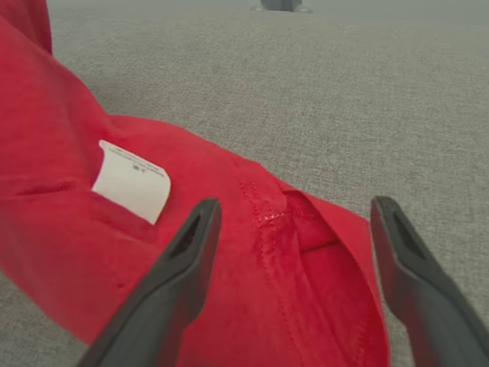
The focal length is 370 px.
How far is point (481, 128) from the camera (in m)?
0.21
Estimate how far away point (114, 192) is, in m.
0.12
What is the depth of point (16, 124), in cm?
11.6
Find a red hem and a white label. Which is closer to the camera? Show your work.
Red hem: at (321, 282), depth ≈ 14.6 cm
White label: at (132, 180), depth ≈ 12.5 cm
Comparison: 12.5 < 14.6
Closer to the camera: white label
